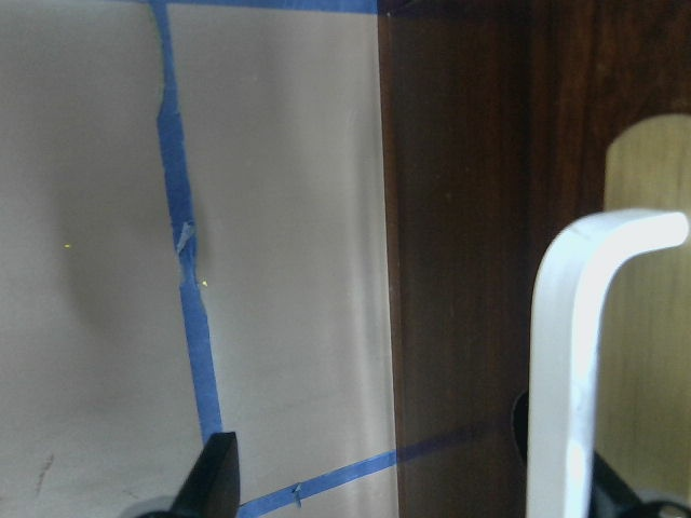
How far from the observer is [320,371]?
0.26 meters

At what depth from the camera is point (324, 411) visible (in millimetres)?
263

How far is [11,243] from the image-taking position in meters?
0.19

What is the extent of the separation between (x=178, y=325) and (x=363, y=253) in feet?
0.31

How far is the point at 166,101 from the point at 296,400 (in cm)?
15.3

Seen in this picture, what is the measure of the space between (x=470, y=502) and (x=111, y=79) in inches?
9.22

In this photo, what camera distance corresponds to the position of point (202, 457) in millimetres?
129

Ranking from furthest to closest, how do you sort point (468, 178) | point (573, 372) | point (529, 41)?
1. point (468, 178)
2. point (529, 41)
3. point (573, 372)

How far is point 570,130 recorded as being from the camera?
5.73 inches

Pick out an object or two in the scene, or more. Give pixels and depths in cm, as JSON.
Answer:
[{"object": "drawer", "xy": [455, 270], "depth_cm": 20.9}]

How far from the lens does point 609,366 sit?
136 mm

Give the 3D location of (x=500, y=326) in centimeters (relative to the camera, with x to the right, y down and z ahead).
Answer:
(5.7, 2.5, 18.8)

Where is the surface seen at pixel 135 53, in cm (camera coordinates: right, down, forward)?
(-8.4, -8.2, 19.8)

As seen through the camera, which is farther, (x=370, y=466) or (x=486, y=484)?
(x=370, y=466)

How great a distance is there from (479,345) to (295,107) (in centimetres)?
13.3

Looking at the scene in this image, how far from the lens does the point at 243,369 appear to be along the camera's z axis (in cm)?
24.0

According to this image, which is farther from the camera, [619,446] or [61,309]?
[61,309]

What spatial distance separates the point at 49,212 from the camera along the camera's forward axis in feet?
0.64
